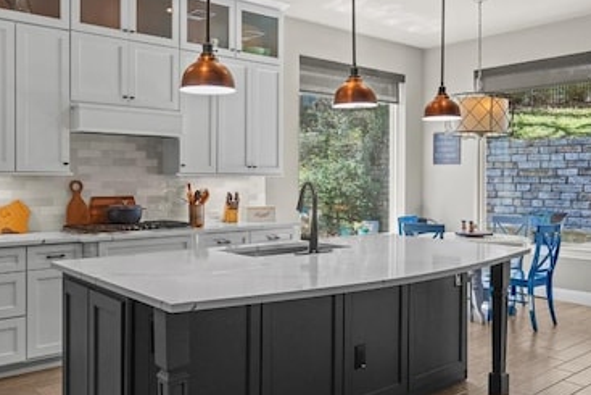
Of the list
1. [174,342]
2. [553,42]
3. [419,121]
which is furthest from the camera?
[419,121]

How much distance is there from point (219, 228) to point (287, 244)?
1584mm

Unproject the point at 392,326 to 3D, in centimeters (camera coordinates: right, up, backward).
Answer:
(53, -70, -335)

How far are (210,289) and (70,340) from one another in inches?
37.6

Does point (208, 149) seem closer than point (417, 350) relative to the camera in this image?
No

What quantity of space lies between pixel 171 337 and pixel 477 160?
5.55 m

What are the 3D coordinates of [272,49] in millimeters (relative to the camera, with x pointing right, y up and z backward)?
(-209, 1384, -5643)

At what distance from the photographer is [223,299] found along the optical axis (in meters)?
2.09

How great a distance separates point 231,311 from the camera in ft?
8.68

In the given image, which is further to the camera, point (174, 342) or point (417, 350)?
point (417, 350)

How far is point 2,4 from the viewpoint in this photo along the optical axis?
13.3ft

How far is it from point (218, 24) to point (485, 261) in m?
3.30

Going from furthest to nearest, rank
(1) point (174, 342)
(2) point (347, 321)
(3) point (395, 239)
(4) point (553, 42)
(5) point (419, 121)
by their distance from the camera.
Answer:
1. (5) point (419, 121)
2. (4) point (553, 42)
3. (3) point (395, 239)
4. (2) point (347, 321)
5. (1) point (174, 342)

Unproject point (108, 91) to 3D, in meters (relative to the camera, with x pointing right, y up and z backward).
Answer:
(-1.39, 0.79, -4.53)

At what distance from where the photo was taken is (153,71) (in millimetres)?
4777

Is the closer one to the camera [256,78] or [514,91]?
[256,78]

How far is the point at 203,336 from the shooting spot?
2.57m

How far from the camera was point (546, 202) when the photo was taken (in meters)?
6.51

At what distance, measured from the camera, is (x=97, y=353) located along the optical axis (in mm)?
2546

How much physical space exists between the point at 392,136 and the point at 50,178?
167 inches

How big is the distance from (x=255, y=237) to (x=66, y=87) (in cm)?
199

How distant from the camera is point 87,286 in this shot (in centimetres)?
262

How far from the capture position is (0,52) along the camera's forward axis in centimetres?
403
